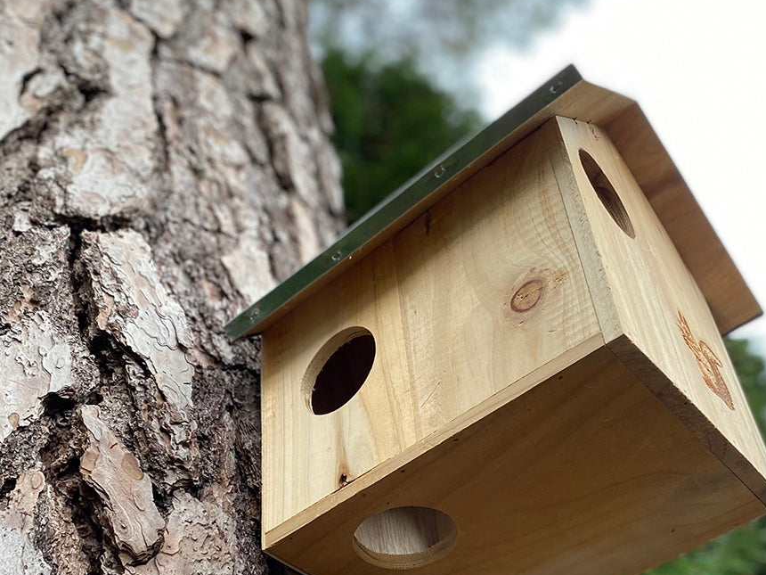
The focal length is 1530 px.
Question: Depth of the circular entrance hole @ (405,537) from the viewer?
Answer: 96.0 cm.

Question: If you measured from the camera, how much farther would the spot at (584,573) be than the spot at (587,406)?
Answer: 15.1 cm.

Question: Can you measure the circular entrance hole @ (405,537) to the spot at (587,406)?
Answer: 18.7 cm.

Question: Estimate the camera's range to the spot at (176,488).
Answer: 93.4 cm.

